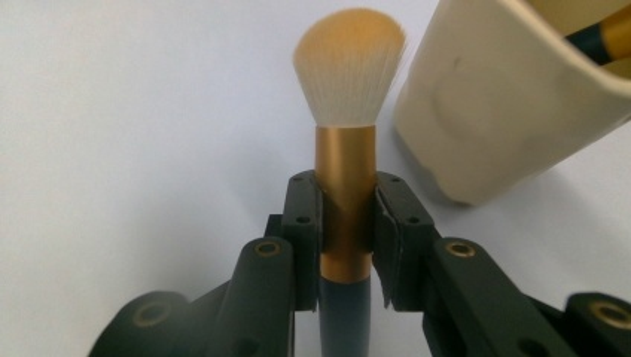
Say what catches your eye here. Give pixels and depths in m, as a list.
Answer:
- makeup brush (346, 140): 0.077 m

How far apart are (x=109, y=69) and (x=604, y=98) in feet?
0.871

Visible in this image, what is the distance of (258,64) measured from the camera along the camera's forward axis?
8.94 inches

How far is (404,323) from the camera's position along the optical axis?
0.164 m

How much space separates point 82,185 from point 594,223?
11.88 inches

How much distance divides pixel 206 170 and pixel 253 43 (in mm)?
104

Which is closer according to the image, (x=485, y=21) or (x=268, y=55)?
(x=485, y=21)

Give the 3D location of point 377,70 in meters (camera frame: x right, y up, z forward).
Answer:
(0.014, 0.024, 0.073)

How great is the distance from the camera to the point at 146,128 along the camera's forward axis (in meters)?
0.204

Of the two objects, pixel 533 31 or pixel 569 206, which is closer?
pixel 533 31

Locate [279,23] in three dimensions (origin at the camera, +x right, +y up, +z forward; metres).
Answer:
(-0.027, 0.117, 0.244)

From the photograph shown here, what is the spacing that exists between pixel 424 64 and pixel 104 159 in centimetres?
18.9

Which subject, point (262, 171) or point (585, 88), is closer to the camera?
point (585, 88)

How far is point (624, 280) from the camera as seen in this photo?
0.578 feet

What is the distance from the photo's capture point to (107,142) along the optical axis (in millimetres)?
200

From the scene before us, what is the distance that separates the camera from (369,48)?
7.1cm

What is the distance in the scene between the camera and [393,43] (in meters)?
0.073

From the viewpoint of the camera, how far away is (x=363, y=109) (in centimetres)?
7.5
